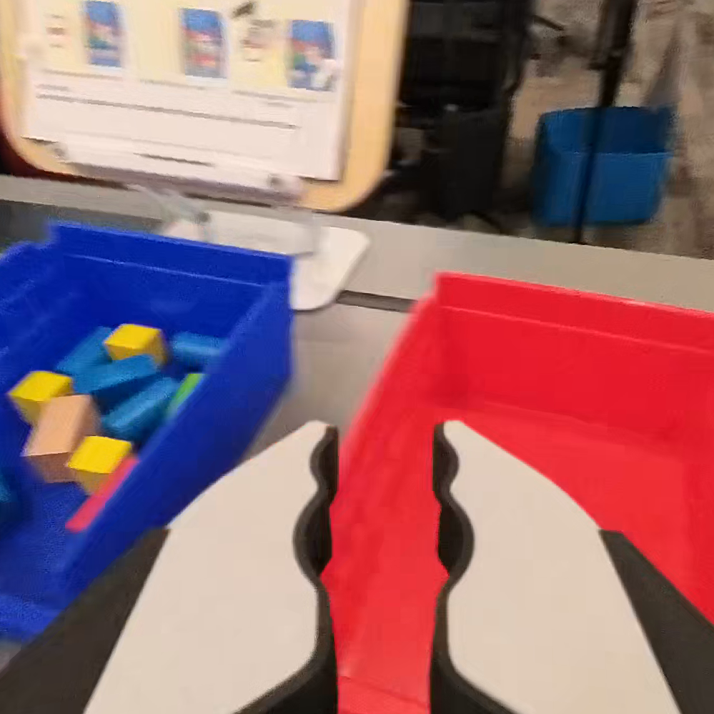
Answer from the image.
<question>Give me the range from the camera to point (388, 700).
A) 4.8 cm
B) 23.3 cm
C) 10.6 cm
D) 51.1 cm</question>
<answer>B)</answer>
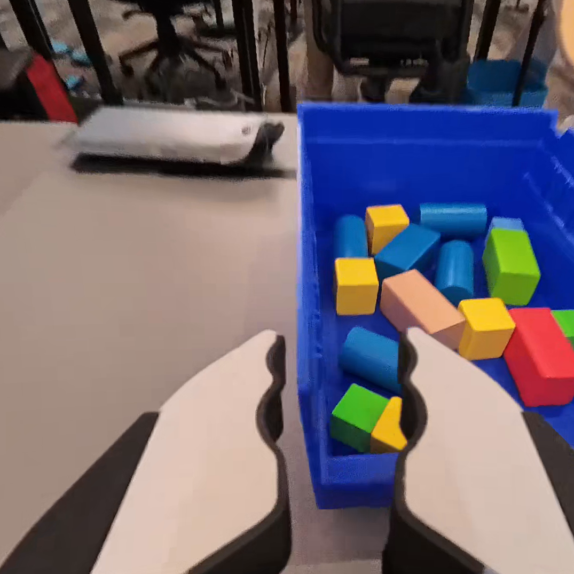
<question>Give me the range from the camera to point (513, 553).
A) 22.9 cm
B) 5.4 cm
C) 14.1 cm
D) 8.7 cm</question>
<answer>B)</answer>
